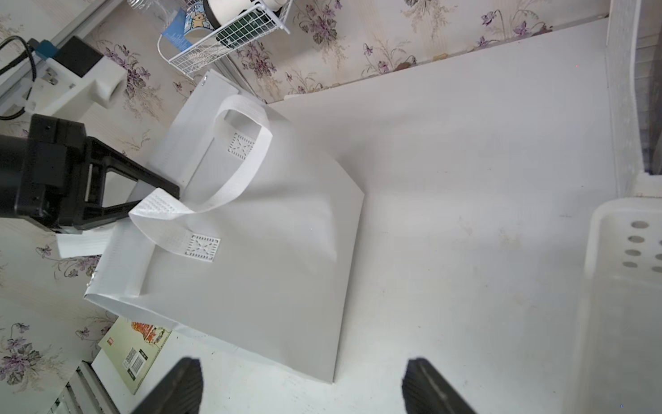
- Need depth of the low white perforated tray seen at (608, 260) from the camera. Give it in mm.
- The camera is 264 mm from the low white perforated tray seen at (608, 260).
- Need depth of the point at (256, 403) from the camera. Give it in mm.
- The camera is 357 mm from the point at (256, 403).
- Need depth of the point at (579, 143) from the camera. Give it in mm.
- The camera is 358 mm from the point at (579, 143).
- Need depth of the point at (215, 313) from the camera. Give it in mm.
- The camera is 239 mm from the point at (215, 313).
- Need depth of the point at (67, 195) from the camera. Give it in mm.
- The camera is 193 mm from the point at (67, 195).
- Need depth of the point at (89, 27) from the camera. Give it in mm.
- The camera is 542 mm from the point at (89, 27).
